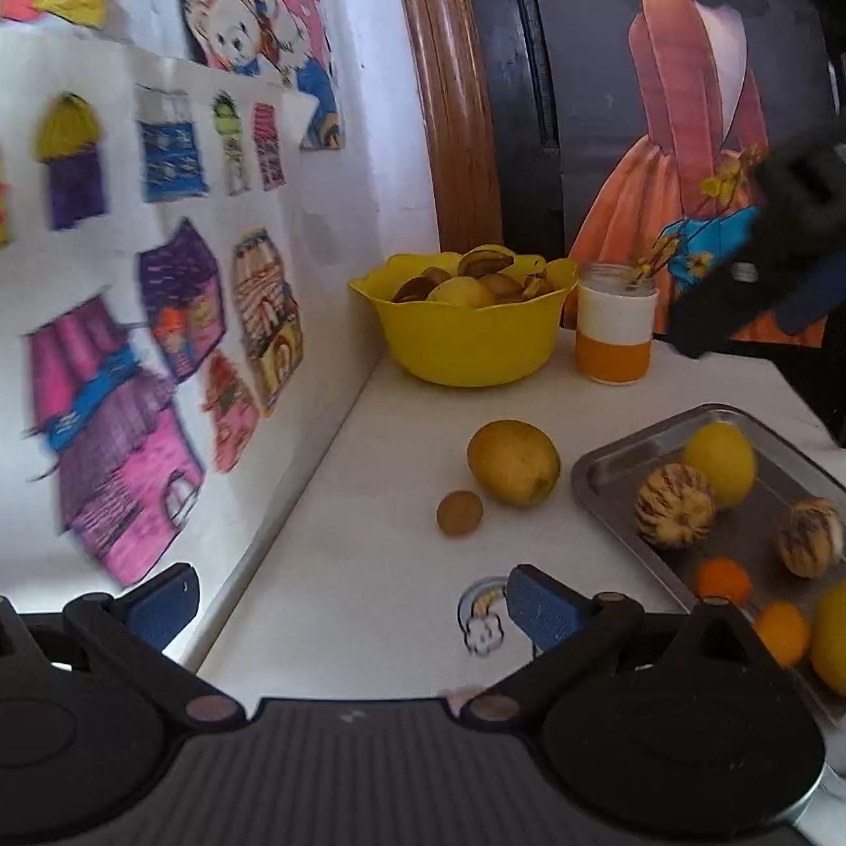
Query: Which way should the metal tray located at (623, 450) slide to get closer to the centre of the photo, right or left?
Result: left
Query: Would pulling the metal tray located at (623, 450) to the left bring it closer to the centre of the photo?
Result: yes
